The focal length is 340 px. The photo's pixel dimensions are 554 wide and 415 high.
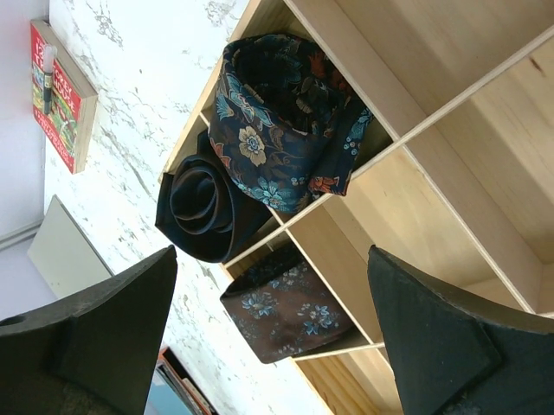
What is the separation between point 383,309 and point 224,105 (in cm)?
14.5

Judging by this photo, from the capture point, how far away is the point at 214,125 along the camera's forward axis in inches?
8.72

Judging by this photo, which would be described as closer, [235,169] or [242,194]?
[235,169]

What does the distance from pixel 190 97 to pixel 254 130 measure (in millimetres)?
164

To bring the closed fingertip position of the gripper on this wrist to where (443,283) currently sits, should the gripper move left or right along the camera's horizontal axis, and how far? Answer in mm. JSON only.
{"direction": "right", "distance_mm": 52}

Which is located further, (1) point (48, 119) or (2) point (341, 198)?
(1) point (48, 119)

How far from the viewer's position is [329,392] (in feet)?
1.07

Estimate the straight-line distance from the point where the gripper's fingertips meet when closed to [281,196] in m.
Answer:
0.06

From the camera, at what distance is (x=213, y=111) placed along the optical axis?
0.727 ft

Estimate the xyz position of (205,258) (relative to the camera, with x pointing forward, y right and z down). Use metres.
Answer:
(0.302, -0.062, 0.044)

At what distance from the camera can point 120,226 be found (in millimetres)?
589

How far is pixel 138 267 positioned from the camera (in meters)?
0.12

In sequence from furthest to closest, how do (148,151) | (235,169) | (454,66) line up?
(148,151) > (235,169) > (454,66)

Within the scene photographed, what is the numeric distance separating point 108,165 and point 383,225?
43.3 centimetres

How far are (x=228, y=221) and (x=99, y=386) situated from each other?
193 mm

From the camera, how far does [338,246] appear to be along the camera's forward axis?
26.7cm

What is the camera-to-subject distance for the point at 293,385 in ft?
1.48

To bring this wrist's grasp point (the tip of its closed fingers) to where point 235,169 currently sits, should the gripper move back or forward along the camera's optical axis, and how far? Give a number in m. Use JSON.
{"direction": "forward", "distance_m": 0.071}

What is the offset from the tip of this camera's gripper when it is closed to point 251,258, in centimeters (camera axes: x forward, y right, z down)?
(19.8, -2.3, 3.1)

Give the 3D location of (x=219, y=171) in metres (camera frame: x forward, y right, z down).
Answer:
(0.245, -0.041, -0.027)

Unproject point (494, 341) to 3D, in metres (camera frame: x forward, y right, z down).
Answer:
(0.064, 0.042, 0.025)

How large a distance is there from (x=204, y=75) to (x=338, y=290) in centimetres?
21.9

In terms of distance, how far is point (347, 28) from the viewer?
193 millimetres

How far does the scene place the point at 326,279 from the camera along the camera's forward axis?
24.6 centimetres

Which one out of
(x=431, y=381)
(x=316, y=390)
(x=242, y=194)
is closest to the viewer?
(x=431, y=381)

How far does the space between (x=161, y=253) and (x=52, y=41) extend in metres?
0.46

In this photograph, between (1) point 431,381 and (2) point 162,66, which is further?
(2) point 162,66
